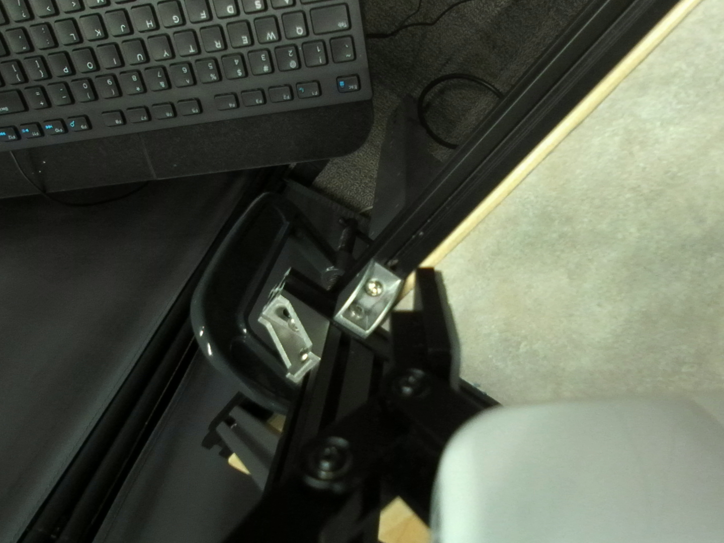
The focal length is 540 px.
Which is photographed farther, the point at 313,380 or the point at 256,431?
the point at 256,431

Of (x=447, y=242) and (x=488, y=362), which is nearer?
(x=447, y=242)

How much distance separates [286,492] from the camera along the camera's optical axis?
3.68 inches

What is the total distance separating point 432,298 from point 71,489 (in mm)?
505

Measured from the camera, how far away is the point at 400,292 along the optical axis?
0.27 metres

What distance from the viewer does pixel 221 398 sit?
0.65 metres

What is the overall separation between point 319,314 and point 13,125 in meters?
0.32

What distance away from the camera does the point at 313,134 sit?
40.1 centimetres

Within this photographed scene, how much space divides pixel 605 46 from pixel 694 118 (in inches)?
1.85

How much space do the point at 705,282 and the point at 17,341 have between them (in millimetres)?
639

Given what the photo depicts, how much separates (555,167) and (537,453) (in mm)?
177

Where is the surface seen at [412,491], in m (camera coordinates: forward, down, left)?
(0.109, 0.045, -0.010)

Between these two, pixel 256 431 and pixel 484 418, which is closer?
pixel 484 418

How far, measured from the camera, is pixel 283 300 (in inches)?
9.77

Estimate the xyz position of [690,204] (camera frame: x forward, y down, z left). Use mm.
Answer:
(228, -29, -140)

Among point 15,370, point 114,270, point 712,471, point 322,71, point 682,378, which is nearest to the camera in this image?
point 712,471

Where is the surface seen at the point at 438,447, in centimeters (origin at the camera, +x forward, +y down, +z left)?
(9.2, 3.0, -1.3)

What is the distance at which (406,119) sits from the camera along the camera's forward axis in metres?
1.01

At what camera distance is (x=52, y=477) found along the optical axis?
505mm

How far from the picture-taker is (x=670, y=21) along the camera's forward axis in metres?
0.19

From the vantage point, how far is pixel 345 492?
0.09 metres

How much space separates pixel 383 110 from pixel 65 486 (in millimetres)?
869

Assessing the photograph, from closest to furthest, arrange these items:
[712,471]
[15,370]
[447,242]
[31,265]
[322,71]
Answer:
[712,471] → [447,242] → [322,71] → [15,370] → [31,265]
